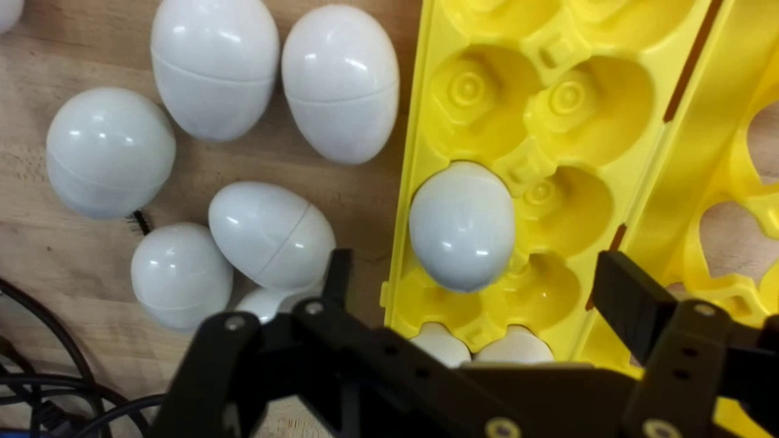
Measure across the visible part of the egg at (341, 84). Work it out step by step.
Physical size ~ 4.3 cm
Edges: (283, 84), (398, 84)
Size in the image = 398 - 283 = 115 px
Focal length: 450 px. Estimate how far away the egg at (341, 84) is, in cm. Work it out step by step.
Distance from the camera = focal length * physical size / size in the image = 450 * 4.3 / 115 = 16.8 cm
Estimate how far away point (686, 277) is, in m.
0.215
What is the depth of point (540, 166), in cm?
18.5
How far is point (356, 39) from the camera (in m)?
0.159
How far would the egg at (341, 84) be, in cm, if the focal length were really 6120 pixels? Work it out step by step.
Distance from the camera = focal length * physical size / size in the image = 6120 * 4.3 / 115 = 228.8 cm
